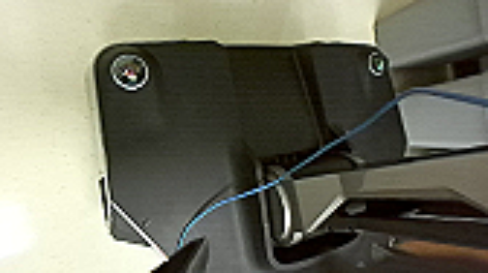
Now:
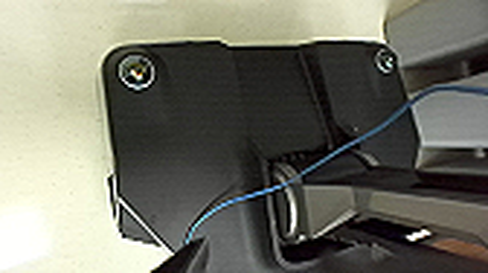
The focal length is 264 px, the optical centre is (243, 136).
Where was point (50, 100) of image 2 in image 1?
[36, 95]
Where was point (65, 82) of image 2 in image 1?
[51, 77]
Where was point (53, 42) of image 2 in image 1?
[39, 34]
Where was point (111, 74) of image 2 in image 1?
[103, 73]
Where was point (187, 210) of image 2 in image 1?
[180, 212]
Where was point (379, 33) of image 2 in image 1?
[369, 33]
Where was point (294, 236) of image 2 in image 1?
[288, 237]
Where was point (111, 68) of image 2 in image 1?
[103, 67]
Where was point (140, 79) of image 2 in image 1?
[134, 79]
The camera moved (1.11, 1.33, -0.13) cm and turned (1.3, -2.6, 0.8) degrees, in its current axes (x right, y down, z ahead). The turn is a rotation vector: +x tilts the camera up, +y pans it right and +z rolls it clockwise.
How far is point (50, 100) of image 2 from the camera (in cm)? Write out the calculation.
Match in image 1: (36, 95)
Lens distortion: small
Corrected for the turn = (36, 95) rotated by (-1.3, 2.6, -0.8) degrees = (55, 105)
Shift in x = 55 - 50 = 5 px, too small to triangulate
Estimated depth: about 62.7 cm
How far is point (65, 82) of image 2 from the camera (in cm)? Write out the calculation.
Match in image 1: (51, 77)
Lens distortion: small
Corrected for the turn = (51, 77) rotated by (-1.3, 2.6, -0.8) degrees = (69, 87)
Shift in y = 87 - 82 = 5 px, too small to triangulate
Estimated depth: about 63.9 cm
